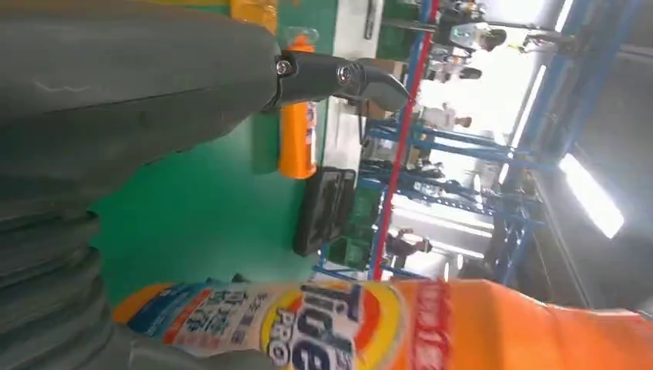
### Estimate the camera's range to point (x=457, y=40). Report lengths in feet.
Approximately 9.5 ft.

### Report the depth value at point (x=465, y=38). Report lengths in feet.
Looks like 9.4 ft.

